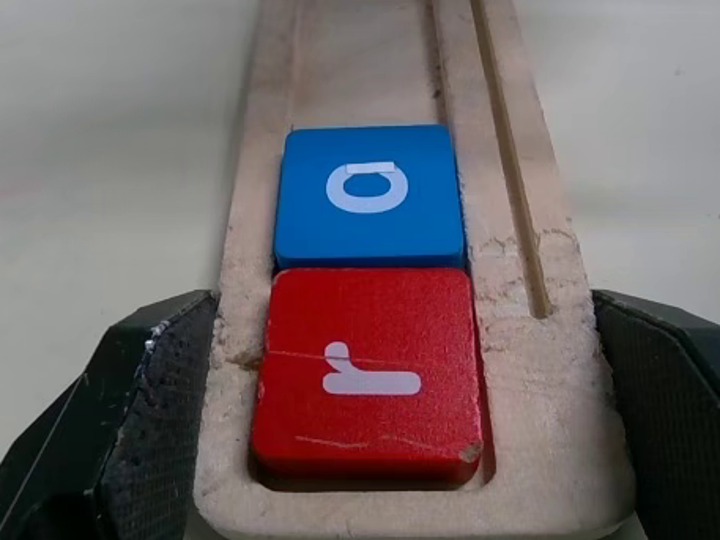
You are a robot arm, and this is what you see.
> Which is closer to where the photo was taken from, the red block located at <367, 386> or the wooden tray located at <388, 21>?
The red block.
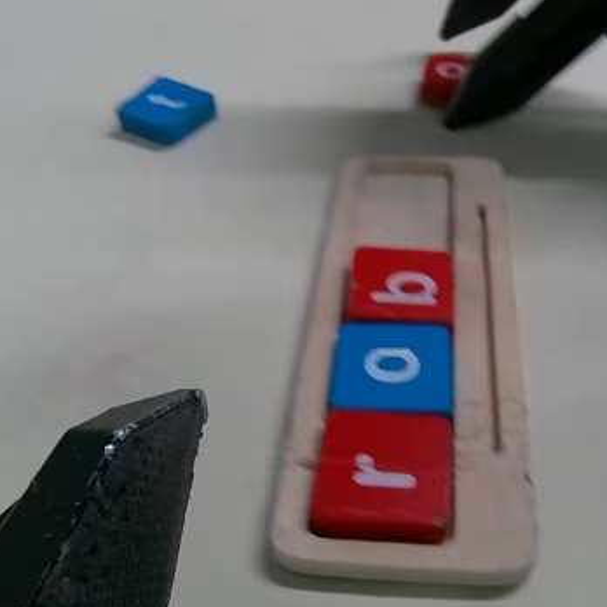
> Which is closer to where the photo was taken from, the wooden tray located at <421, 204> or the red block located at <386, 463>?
The red block.
